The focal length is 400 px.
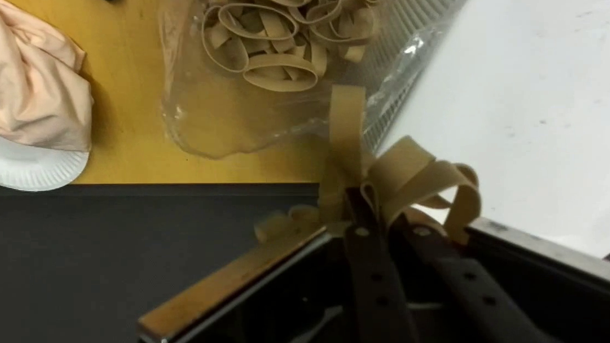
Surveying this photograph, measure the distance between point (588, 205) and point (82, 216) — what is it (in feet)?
2.02

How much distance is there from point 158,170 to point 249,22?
0.33 metres

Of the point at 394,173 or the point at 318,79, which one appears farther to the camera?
the point at 318,79

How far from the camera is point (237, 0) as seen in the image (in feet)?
0.90

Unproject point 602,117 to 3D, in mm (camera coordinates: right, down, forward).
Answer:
(226, -41, 309)

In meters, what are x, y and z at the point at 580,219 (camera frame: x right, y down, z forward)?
(0.260, 0.046, 0.383)

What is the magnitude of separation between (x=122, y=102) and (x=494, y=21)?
0.41 meters

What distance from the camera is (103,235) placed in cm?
55.9

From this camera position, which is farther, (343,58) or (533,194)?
(533,194)

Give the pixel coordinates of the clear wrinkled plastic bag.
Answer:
(179, 116)

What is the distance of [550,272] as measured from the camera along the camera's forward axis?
0.11 m

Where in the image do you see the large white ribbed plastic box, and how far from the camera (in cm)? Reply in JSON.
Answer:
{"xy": [532, 86], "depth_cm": 28.9}

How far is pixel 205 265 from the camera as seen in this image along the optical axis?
545mm

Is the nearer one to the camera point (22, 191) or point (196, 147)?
point (196, 147)

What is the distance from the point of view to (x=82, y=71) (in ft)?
1.50

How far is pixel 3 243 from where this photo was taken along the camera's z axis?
541 millimetres

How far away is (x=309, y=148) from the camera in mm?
524

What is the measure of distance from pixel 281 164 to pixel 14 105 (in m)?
0.30

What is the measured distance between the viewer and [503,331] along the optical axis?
7.7 cm
